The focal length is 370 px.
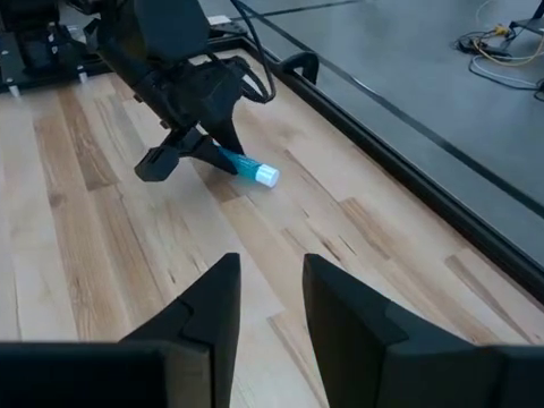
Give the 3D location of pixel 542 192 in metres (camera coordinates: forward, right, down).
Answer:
(1.938, 1.325, -0.058)

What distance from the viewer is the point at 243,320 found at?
0.33 m

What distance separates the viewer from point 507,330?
0.35m

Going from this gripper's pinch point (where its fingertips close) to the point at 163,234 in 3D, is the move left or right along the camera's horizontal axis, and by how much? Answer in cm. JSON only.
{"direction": "left", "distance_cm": 11.7}

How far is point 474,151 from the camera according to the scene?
7.042 ft

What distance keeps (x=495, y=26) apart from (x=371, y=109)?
203.5 cm

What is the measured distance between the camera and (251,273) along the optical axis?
1.201ft

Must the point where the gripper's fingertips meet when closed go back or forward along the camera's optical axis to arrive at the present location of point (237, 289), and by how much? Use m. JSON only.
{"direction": "back", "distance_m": 0.024}

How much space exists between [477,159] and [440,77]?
945 mm

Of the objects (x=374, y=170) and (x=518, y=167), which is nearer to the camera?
(x=374, y=170)

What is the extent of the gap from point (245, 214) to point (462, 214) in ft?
0.80

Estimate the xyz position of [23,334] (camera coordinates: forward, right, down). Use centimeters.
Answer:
(29.5, -21.4, 11.3)

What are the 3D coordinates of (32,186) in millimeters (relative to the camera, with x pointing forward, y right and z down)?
(417, -289, -21)

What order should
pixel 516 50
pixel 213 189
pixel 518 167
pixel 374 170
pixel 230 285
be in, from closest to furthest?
1. pixel 230 285
2. pixel 213 189
3. pixel 374 170
4. pixel 518 167
5. pixel 516 50

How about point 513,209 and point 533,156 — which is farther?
point 533,156

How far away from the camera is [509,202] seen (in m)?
1.84

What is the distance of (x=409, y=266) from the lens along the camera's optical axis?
394mm

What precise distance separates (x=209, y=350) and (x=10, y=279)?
0.37 metres

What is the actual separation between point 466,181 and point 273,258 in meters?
1.82

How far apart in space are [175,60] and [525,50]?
3668mm

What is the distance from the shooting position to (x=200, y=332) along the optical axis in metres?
0.06

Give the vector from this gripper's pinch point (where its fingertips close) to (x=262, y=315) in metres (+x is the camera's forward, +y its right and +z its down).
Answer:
(0.226, -0.009, 0.083)

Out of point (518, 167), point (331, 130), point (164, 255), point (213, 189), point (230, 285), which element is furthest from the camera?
point (518, 167)

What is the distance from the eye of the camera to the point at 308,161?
0.50 meters

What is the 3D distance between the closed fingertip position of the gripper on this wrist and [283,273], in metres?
0.27

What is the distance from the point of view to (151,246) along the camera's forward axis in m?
0.38

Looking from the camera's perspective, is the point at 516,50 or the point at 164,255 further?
the point at 516,50
